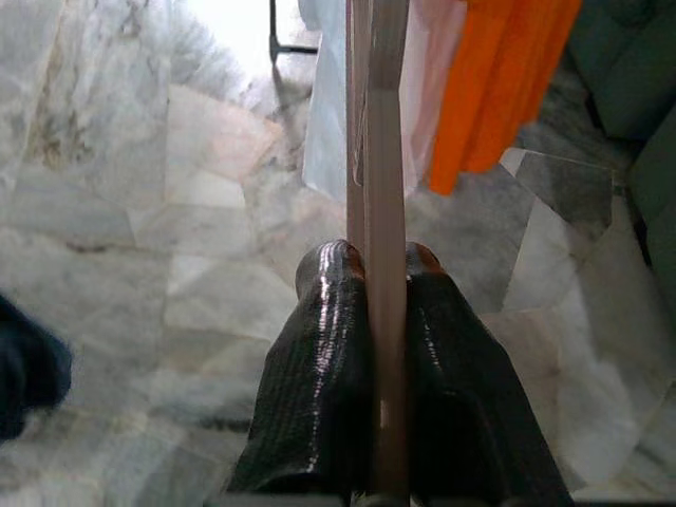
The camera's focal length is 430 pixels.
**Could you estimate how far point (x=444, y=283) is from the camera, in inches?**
2.8

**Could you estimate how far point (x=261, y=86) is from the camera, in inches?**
44.4

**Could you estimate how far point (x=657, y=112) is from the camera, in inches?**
36.8

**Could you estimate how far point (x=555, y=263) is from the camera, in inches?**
35.9

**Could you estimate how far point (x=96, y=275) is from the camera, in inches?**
32.5

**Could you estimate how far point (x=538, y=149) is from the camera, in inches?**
42.5

